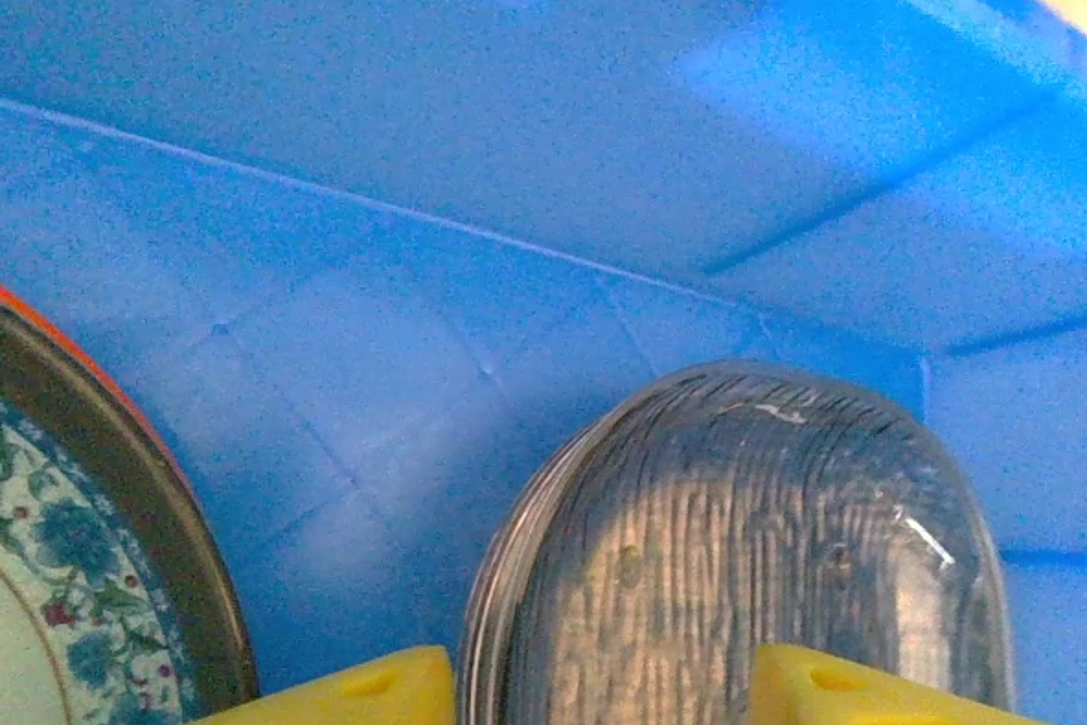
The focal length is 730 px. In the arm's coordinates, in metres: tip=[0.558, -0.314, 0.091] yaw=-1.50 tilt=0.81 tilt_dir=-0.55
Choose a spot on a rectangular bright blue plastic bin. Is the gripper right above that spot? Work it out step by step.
Rectangular bright blue plastic bin: at (552, 120)
Going straight down, the gripper lands at: (505, 653)
Offset right in the picture ~ -0.003 m
Offset up in the picture ~ 0.082 m
Picture right, in the arm's axes = (cos(yaw), sin(yaw)) = (cos(-1.50), sin(-1.50)) = (0.071, -0.997)
Picture up, in the arm's axes = (-sin(yaw), cos(yaw)) = (0.997, 0.071)
Move = offset right * picture right + offset up * picture up = -0.003 * (0.071, -0.997) + 0.082 * (0.997, 0.071) = (0.082, 0.009) m
Goal = tip + move = (0.558, -0.314) + (0.082, 0.009) = (0.640, -0.305) m
Distance to move = sqrt(0.082**2 + 0.009**2) = 0.082 m
Lined up (within 0.02 m)? 0.082 >= 0.02, so no
